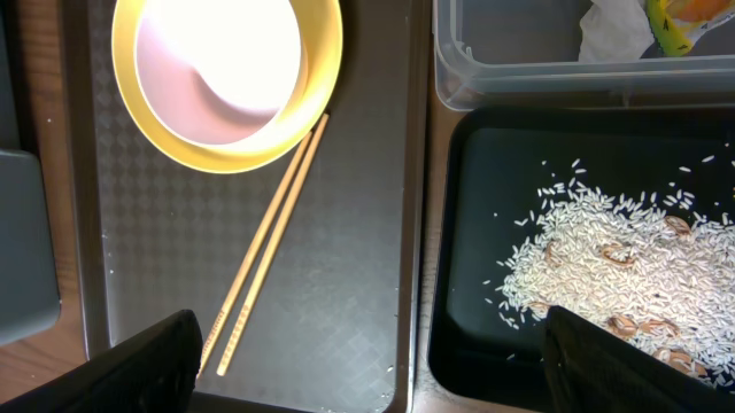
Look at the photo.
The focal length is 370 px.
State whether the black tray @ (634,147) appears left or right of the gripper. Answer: Right, I think.
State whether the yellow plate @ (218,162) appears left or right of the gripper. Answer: Left, I think.
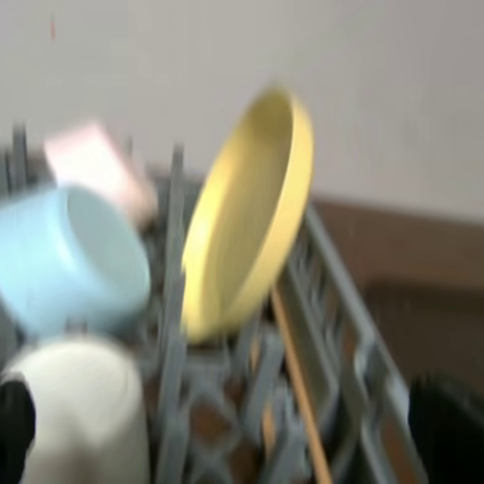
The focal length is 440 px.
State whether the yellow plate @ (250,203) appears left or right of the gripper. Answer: Right, I think.
